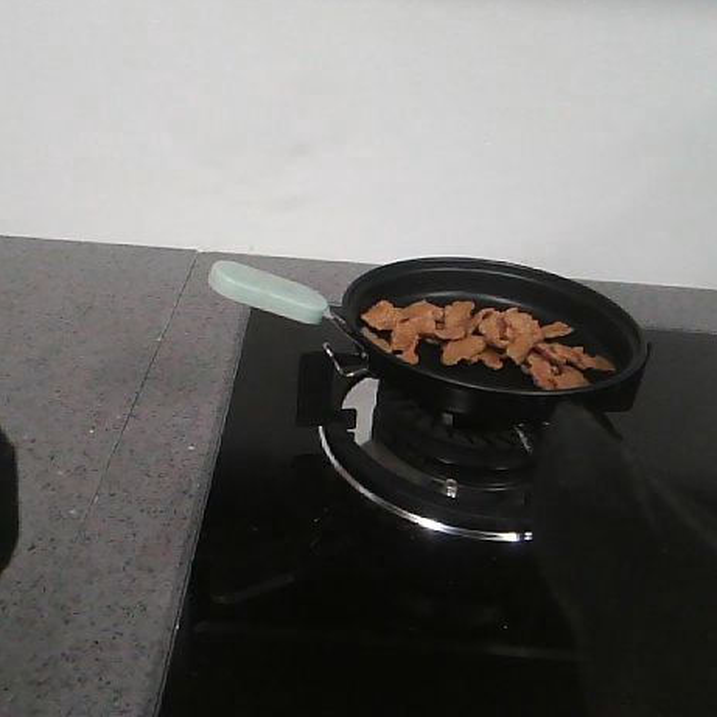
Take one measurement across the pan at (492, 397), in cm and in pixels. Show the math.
Real span ≈ 22.8 cm
Opposite edges: (208, 281), (641, 374)
Span in pixels = √((641 - 208)² + (374 - 281)²) = 443 px
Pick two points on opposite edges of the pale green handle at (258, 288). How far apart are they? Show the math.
Real span ≈ 6.4 cm
Opposite edges: (211, 273), (327, 312)
Span in pixels = √((327 - 211)² + (312 - 273)²) = 122 px
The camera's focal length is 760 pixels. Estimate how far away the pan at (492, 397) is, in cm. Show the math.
Depth = focal length × real span / span in pixels = 760 × 22.8 / 443 = 39.1 cm
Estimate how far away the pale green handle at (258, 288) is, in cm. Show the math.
Depth = focal length × real span / span in pixels = 760 × 6.4 / 122 = 39.9 cm
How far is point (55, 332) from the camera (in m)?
0.57
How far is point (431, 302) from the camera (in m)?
0.49
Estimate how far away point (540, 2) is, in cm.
60.1
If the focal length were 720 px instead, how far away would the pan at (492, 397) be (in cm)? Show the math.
Depth = focal length × real span / span in pixels = 720 × 22.8 / 443 = 37.1 cm
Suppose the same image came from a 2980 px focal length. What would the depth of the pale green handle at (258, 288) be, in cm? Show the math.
Depth = focal length × real span / span in pixels = 2980 × 6.4 / 122 = 156.3 cm
